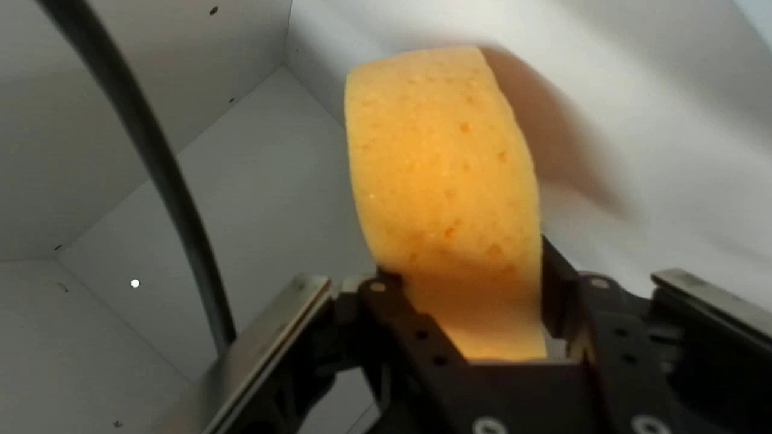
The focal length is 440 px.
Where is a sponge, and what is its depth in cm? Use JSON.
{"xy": [443, 179], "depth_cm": 13.4}
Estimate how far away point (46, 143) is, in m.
0.188
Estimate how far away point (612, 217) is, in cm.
20.1
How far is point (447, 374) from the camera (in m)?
0.082
